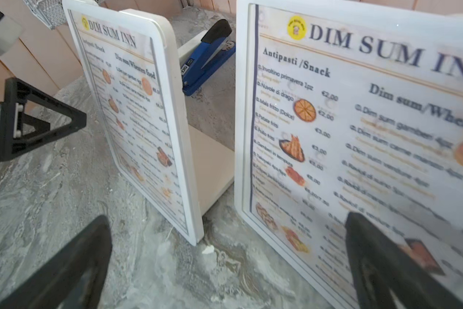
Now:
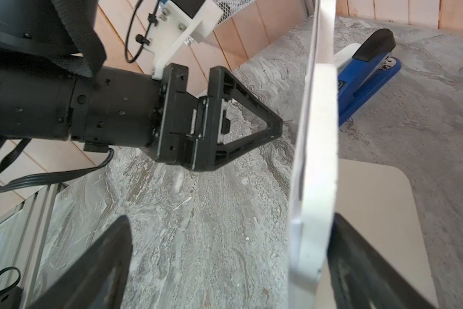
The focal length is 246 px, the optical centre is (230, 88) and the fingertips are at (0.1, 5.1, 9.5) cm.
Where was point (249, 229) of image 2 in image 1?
[113, 183]
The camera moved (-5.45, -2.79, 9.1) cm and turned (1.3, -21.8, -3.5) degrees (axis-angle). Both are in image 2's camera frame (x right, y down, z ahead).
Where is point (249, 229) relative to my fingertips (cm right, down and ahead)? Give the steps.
Same point in image 1: (113, 183)
Lens distortion: small
Corrected for the turn = (113, 183) rotated by (-1.3, 21.8, 3.5) degrees = (209, 176)
Disparity in y = 176 − 229 = -53 px
Pixels from centre = 176 − 88 = 88 px
Depth = (focal length × move down − pixels from centre × move ahead) / disparity = (246 × (-2.79) − 88 × 9.1) / (-53) = (-686.34 − 800.8) / (-53) = -1487.14 / (-53) = 28.1 cm
Right of the camera ≈ 2.1 cm
Down from the camera ≈ 15.0 cm
Offset = (right, down, depth) − fingertips = (2.1, 15.0, 28.1) − (0.1, 5.1, 9.5) = (2.0, 9.9, 18.6) cm
Between the fingers? no
